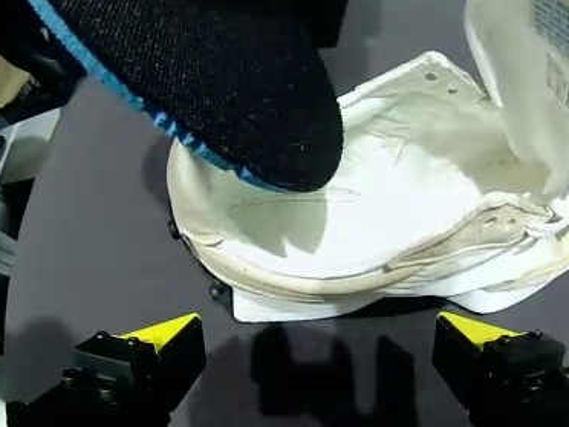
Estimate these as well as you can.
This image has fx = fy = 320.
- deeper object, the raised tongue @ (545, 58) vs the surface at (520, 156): surface at (520, 156)
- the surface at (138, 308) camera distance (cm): 20.9
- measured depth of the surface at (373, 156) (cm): 16.5
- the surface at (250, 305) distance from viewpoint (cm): 18.9
